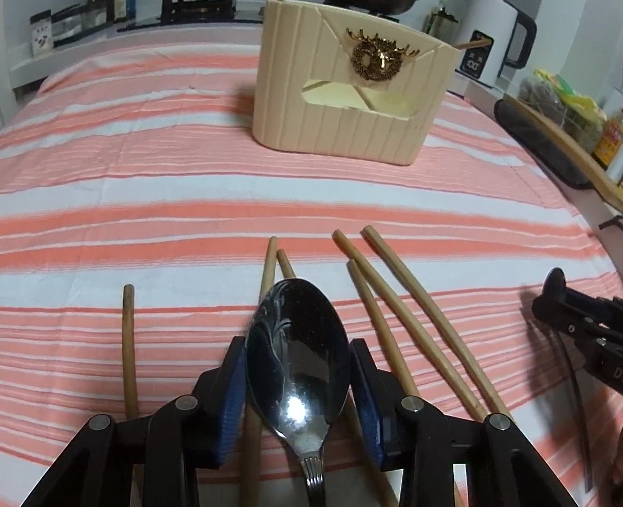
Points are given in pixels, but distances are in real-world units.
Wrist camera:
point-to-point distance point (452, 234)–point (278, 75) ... 17.7 cm
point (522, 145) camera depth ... 42.7 cm
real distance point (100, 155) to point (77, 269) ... 12.3 cm
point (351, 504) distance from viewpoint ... 9.0 cm
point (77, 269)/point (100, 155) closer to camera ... point (77, 269)
